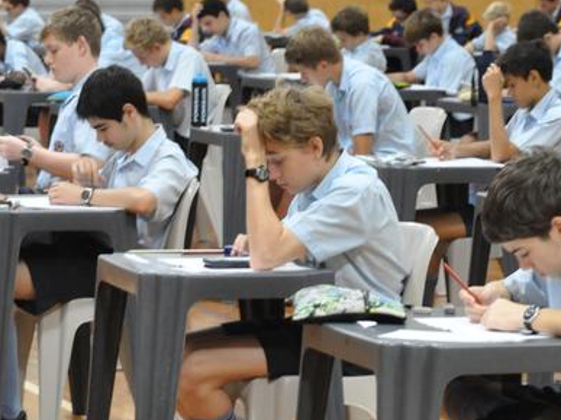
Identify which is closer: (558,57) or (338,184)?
(338,184)

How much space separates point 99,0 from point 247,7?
5.33 ft

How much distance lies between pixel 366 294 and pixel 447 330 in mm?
223

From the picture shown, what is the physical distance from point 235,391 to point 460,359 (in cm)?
122

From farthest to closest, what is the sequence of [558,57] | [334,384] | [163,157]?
[558,57], [163,157], [334,384]

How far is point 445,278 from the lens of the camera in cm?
932

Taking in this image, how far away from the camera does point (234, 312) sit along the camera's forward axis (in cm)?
929

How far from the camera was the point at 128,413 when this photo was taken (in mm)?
7325

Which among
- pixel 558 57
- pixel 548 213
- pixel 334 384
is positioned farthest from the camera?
pixel 558 57

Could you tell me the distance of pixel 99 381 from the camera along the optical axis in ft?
18.2

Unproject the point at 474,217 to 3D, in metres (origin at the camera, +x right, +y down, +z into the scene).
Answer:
(0.68, 0.03, 8.34)

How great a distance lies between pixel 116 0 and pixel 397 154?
14395 millimetres

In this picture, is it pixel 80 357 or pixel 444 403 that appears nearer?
pixel 444 403

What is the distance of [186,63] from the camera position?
11.7m

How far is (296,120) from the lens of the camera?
17.2 feet

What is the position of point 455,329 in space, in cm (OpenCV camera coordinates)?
(32, 22, 437)

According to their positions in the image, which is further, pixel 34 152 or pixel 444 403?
pixel 34 152

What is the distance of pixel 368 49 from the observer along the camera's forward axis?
1596 centimetres

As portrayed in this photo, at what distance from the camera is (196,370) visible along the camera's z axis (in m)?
5.16

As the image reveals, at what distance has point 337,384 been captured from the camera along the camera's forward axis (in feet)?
16.5

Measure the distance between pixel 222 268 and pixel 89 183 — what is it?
5.58 ft

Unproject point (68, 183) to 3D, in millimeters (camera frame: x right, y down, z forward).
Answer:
(-602, -76, 6768)

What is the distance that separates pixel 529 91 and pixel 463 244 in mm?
612
